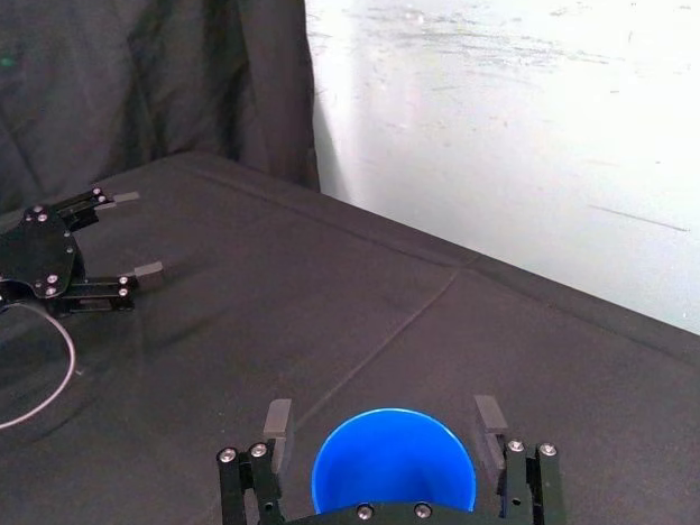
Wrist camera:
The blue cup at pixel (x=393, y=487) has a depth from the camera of 216 mm.
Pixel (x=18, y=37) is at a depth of 600 mm.
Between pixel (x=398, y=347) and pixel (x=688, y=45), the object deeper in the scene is pixel (x=688, y=45).
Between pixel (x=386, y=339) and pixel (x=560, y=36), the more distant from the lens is pixel (x=560, y=36).
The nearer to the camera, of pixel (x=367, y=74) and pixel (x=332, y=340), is pixel (x=332, y=340).
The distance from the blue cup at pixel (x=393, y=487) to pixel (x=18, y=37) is 732 mm.
